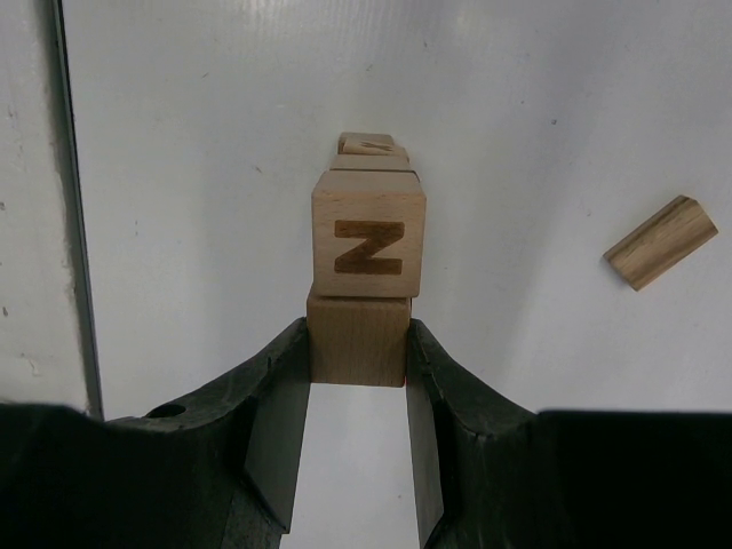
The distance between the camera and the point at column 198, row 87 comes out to 255 mm.
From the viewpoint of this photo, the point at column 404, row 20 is 242 mm away.
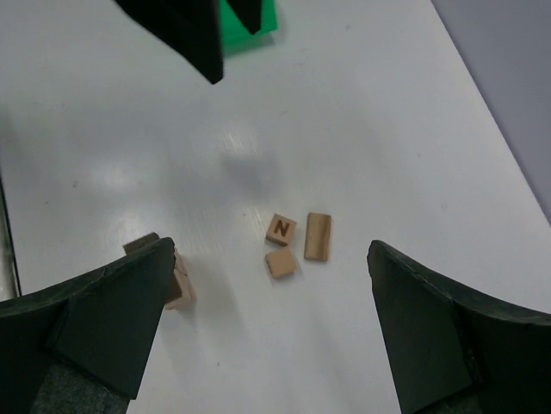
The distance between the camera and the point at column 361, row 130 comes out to 497 mm.
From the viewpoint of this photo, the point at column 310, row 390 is 399 mm away.
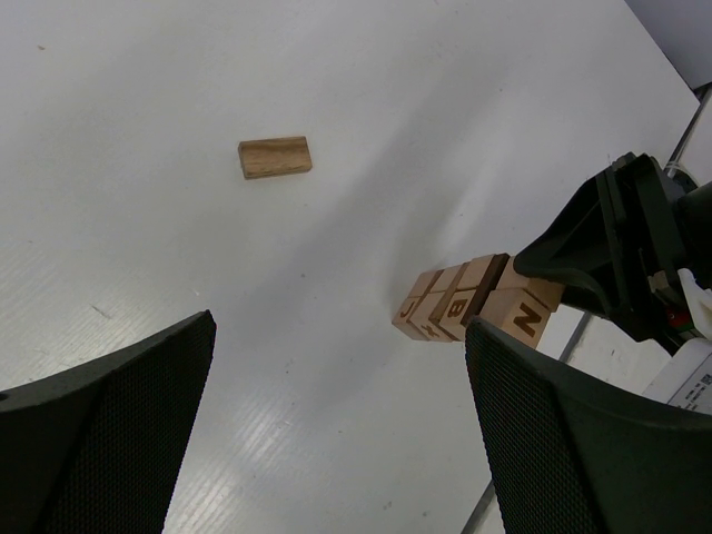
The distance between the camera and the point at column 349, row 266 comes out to 407 mm.
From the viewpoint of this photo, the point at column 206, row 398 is 349 mm away.
